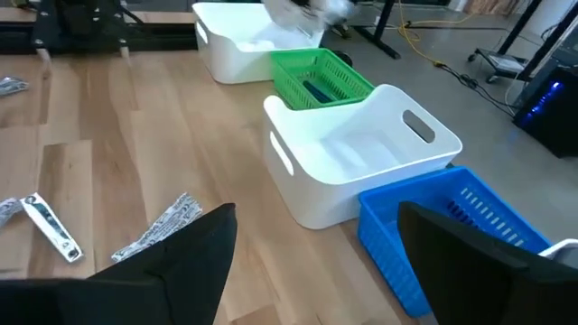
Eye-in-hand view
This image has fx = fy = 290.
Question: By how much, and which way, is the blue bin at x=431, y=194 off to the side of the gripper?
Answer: Around 0.141 meters to the right.

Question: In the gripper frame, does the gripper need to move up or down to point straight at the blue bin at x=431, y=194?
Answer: Move the gripper down.

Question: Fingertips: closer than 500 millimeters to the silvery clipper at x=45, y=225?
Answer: yes

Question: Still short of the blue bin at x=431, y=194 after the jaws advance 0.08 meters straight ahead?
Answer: yes

